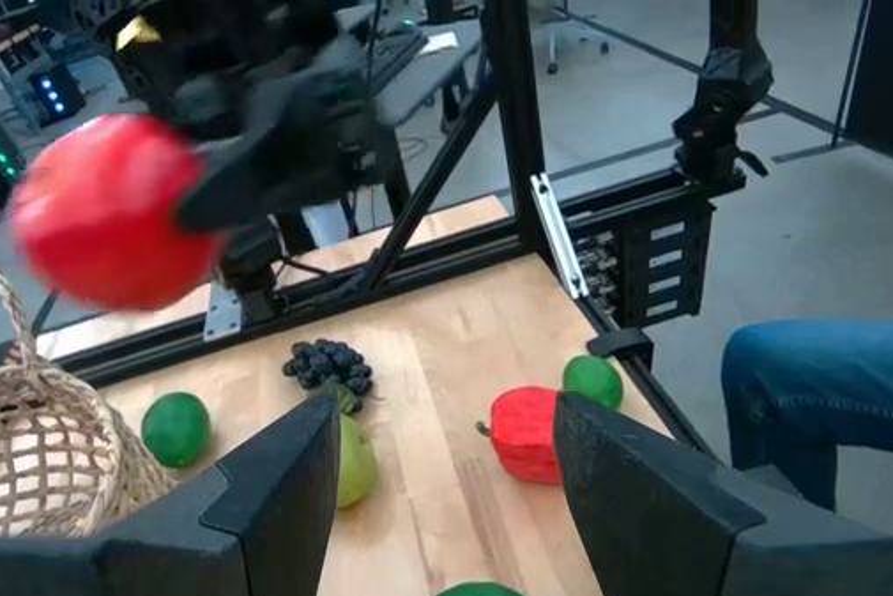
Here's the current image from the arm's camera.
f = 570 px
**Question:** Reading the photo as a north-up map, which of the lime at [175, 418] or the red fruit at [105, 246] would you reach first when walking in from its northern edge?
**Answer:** the red fruit

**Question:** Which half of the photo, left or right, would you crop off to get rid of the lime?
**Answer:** left

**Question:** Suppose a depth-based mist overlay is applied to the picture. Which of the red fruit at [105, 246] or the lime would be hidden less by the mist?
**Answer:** the red fruit

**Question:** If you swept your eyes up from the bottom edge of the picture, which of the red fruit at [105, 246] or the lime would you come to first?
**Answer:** the lime

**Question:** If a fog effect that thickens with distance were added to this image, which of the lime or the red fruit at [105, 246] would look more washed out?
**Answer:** the lime

